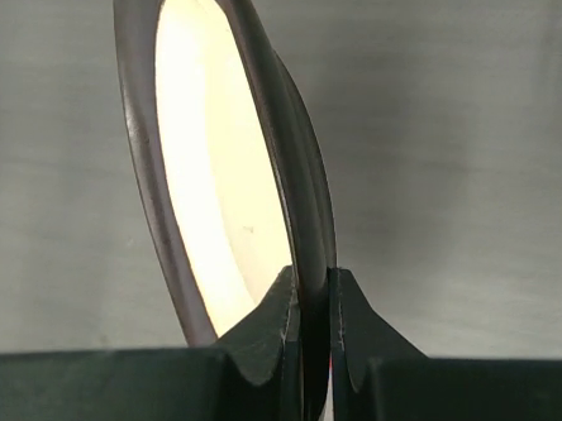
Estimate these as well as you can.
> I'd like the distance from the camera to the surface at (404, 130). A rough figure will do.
About 35 centimetres.
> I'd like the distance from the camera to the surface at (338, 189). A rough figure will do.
About 37 centimetres.
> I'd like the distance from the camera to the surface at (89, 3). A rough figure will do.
About 46 centimetres.
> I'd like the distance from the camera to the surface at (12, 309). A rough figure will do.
About 51 centimetres.
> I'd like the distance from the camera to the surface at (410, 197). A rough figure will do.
About 35 centimetres.
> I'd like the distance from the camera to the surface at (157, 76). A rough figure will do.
About 24 centimetres.
